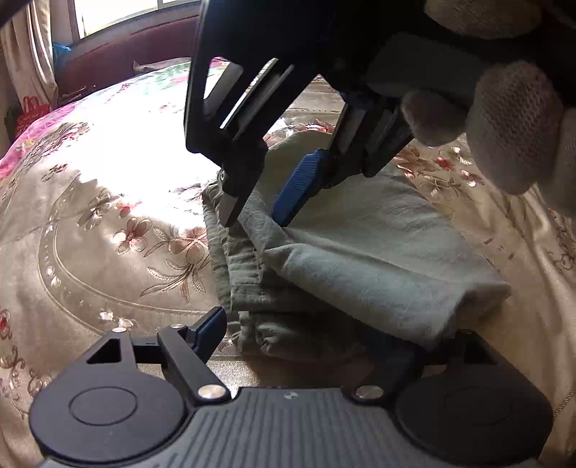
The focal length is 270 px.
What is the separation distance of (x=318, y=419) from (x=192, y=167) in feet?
1.040

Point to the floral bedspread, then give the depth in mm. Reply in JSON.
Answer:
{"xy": [108, 216], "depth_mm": 242}

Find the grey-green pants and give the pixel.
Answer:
(360, 252)

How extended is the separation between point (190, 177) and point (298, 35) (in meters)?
0.253

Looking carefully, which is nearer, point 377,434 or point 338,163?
point 377,434

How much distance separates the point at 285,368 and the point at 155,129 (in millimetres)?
446

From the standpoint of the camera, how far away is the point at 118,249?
21.4cm

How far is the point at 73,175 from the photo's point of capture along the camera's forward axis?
0.297 m

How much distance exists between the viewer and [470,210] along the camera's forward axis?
26.0 centimetres

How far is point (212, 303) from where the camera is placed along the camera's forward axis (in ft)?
0.610

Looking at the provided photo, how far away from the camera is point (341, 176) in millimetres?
143

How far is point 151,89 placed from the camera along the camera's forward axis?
0.651 meters

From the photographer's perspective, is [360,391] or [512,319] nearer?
[360,391]

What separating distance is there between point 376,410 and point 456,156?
0.422 meters

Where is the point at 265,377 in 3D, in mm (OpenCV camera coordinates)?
(-15, 78, 151)

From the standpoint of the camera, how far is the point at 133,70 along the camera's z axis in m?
1.382

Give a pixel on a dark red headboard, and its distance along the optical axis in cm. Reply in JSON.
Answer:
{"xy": [126, 53], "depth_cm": 128.0}

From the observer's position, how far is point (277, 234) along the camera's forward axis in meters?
0.146

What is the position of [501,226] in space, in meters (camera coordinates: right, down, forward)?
(0.248, -0.027, 0.243)

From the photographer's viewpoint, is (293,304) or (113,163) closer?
(293,304)
